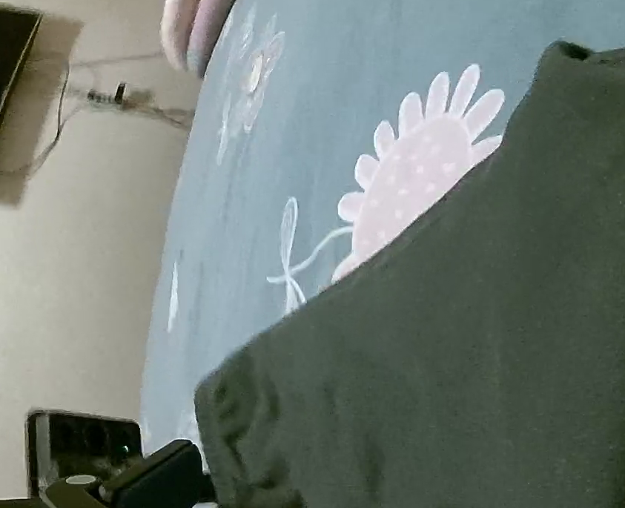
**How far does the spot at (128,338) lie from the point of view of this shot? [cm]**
Roughly 175.2 cm.

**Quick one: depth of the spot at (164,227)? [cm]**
About 187.3 cm.

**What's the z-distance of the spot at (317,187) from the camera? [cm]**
Maybe 37.6 cm.

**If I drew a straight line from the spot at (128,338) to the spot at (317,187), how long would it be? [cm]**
About 154.0 cm.

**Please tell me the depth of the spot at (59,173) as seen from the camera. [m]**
1.775 m or so.

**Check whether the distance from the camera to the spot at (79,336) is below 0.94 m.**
No.

